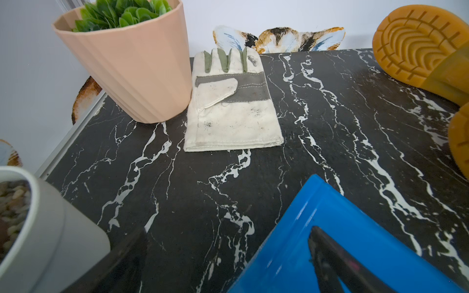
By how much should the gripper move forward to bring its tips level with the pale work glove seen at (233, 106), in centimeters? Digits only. 18.6
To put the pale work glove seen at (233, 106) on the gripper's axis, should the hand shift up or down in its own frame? up
